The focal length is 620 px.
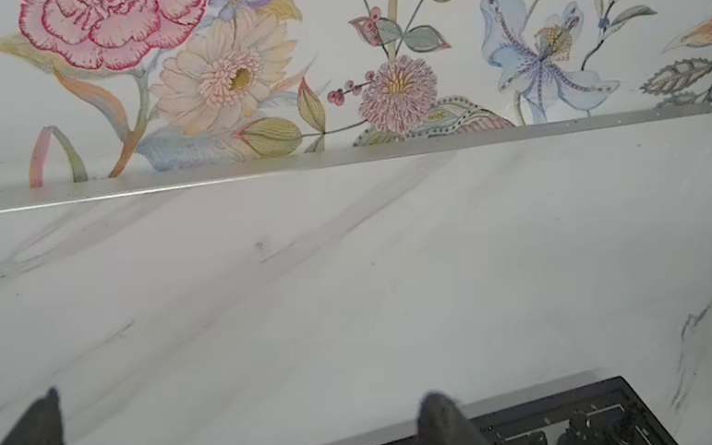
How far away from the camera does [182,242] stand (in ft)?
1.660

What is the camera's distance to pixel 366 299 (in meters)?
0.507

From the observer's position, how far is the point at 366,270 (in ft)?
1.726

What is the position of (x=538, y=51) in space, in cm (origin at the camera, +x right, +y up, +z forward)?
(19.6, 18.0, 70.9)

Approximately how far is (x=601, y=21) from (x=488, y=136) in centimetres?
17.5

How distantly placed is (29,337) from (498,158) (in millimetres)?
461

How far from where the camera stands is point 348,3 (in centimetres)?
56.7

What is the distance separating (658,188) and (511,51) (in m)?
0.185

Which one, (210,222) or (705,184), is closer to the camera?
(210,222)

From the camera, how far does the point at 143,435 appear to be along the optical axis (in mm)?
397

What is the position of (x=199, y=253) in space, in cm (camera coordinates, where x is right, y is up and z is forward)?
(-12.8, -2.2, 50.2)

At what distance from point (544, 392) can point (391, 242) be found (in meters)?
0.148

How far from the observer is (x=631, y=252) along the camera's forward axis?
602 millimetres

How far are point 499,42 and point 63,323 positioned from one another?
49.7 cm

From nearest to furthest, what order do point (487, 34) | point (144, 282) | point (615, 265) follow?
point (144, 282), point (615, 265), point (487, 34)

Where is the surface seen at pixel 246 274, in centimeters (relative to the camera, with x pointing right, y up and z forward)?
(-8.9, -3.6, 49.8)

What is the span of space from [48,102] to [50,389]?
225 mm

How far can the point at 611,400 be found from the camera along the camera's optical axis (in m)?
0.467

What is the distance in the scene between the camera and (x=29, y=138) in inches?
19.91

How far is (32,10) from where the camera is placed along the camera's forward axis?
0.440 m

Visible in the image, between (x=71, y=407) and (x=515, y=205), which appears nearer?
(x=71, y=407)

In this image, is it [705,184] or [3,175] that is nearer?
[3,175]

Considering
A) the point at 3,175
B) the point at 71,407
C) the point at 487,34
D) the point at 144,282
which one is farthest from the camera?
the point at 487,34
